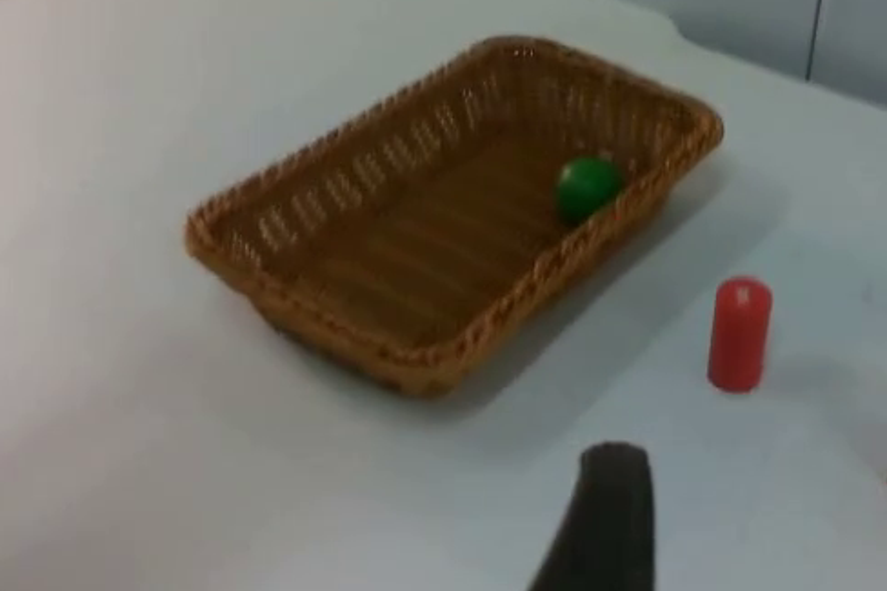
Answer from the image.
Starting a slow upward pan at the bottom of the picture, which would a viewer see before the other: the cylinder at pixel (738, 333) or the ball?
The cylinder.

If a pointer landed on the cylinder at pixel (738, 333) when it was meant for the ball, which direction would correct it, left or right?
Left.

To set a block down between the ball and the cylinder at pixel (738, 333) in the image, which side of the ball should it go on, left or right?
Right.

Treating the image as a 2D array with row 0 at the bottom, is the ball in a lower-numbered row than the cylinder at pixel (738, 333)?
No.

If I'm setting the basket at pixel (337, 324) down, will it need more room than the cylinder at pixel (738, 333)?
Yes.

If a slot were cut just big enough for the cylinder at pixel (738, 333) to pass through lying flat, could the basket at pixel (337, 324) also pass through it?
No.

